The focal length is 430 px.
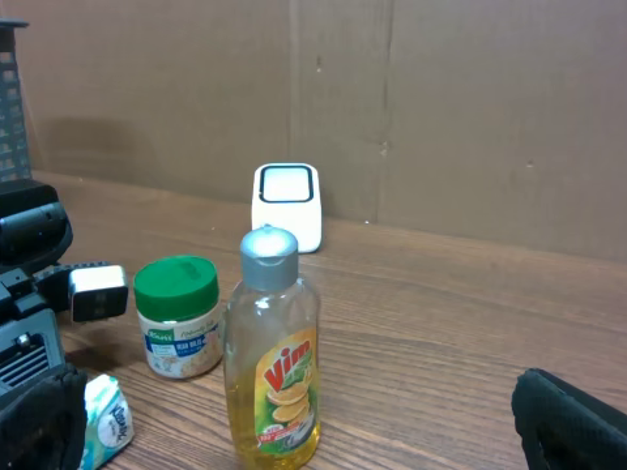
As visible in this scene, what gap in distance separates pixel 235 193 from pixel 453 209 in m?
0.37

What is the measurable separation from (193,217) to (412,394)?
1.508ft

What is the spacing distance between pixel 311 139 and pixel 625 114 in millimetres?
397

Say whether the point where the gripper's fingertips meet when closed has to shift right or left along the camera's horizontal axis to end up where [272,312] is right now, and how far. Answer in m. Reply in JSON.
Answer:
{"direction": "left", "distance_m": 0.022}

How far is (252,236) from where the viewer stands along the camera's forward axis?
0.733 feet

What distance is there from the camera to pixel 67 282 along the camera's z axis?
322 mm

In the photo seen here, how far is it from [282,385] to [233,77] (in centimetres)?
54.8

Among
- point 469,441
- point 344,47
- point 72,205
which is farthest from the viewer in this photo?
point 72,205

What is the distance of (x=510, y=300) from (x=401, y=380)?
18.4 cm

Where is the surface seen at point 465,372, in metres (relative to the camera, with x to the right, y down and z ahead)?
(0.131, 0.118, 0.363)

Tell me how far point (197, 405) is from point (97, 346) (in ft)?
0.42

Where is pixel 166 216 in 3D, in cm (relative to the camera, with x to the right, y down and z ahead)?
(-23.7, -3.1, 68.2)

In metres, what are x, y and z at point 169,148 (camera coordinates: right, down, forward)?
(-0.263, -0.158, 0.768)

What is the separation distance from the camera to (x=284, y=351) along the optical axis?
0.23 m

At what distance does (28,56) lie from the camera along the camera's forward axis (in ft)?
2.72

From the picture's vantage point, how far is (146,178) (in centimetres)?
81.9

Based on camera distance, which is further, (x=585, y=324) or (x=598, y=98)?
(x=598, y=98)

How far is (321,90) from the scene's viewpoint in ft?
2.01

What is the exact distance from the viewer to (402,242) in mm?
595

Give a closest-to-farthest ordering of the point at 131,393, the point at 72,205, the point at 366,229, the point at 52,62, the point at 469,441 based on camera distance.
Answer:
the point at 469,441 < the point at 131,393 < the point at 366,229 < the point at 72,205 < the point at 52,62

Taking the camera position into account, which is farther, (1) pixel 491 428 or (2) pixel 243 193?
(2) pixel 243 193

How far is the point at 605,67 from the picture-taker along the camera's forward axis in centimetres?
47.0

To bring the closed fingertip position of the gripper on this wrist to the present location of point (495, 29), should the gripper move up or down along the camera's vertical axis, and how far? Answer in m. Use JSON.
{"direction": "up", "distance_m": 0.278}

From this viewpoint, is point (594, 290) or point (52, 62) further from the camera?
point (52, 62)

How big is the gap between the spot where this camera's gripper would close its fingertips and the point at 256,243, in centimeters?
13.1

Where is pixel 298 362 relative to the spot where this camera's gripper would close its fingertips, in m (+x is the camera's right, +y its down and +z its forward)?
(-0.008, 0.038, 0.145)

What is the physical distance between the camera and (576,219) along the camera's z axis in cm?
54.2
